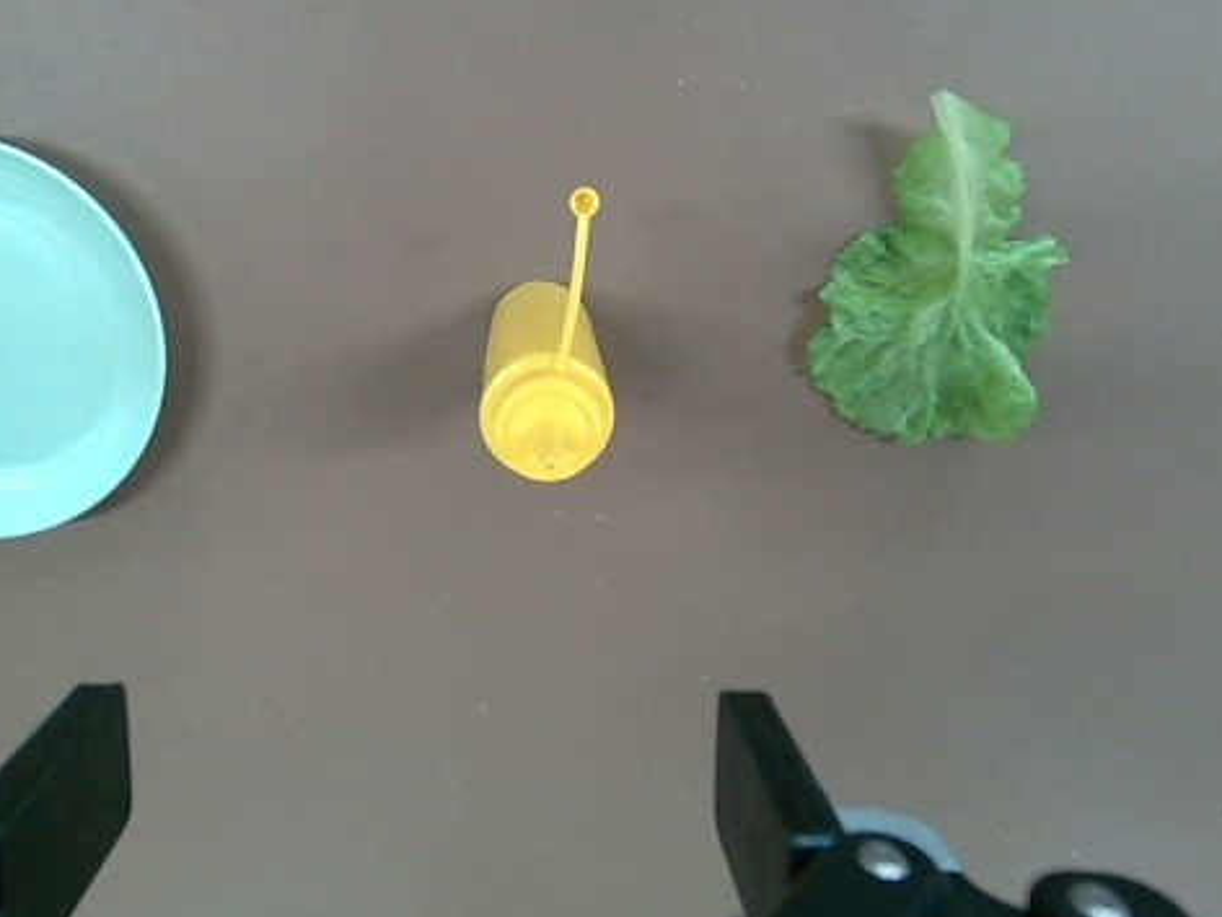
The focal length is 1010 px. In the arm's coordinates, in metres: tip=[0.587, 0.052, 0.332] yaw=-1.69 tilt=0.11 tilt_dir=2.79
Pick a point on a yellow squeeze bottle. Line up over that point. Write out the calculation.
Yellow squeeze bottle: pixel (547, 397)
Spot straight below the gripper: (477, 386)
Gap right in the image ≈ 0.025 m
Gap up in the image ≈ 0.003 m
Image right, in the arm's axes = (cos(yaw), sin(yaw)) = (cos(-1.69), sin(-1.69)) = (-0.119, -0.993)
Image up, in the arm's axes = (-sin(yaw), cos(yaw)) = (0.993, -0.119)
Move = gap right * image right + gap up * image up = 0.025 * (-0.119, -0.993) + 0.003 * (0.993, -0.119) = (0.000, -0.025) m
Target = tip + move = (0.587, 0.052) + (0.000, -0.025) = (0.587, 0.027) m
Length of the move = sqrt(0.000^2 + (-0.025)^2) = 0.025 m
Lined up to begin with (within 0.02 m)? 0.025 >= 0.02, so no
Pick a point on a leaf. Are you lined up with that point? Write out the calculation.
Leaf: pixel (938, 304)
Spot straight below the gripper: (477, 386)
Gap right in the image ≈ 0.210 m
Gap up in the image ≈ 0.011 m
Image right, in the arm's axes = (cos(yaw), sin(yaw)) = (cos(-1.69), sin(-1.69)) = (-0.119, -0.993)
Image up, in the arm's axes = (-sin(yaw), cos(yaw)) = (0.993, -0.119)
Move = gap right * image right + gap up * image up = 0.210 * (-0.119, -0.993) + 0.011 * (0.993, -0.119) = (-0.014, -0.210) m
Target = tip + move = (0.587, 0.052) + (-0.014, -0.210) = (0.573, -0.158) m
Length of the move = sqrt((-0.014)^2 + (-0.210)^2) = 0.210 m
Lined up (within 0.02 m)? 0.210 >= 0.02, so no
